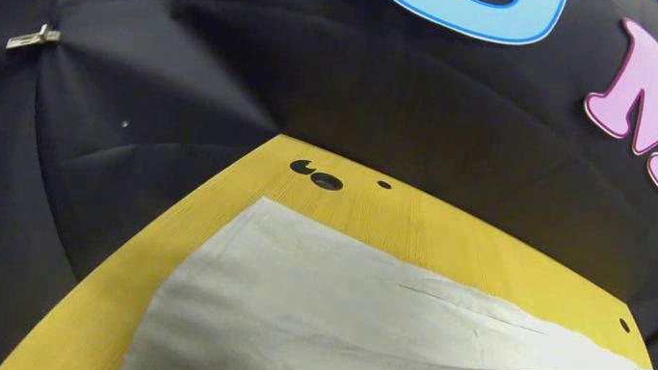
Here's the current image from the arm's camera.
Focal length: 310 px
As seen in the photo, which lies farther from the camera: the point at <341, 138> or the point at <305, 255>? the point at <341, 138>
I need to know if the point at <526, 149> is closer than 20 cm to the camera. no
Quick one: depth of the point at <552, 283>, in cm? 45.5 cm
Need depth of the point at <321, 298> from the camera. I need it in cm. 25.9 cm
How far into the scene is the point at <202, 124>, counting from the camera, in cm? 58.3 cm
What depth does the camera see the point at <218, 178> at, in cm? 40.2 cm
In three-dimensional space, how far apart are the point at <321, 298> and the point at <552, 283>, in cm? 49.3 cm
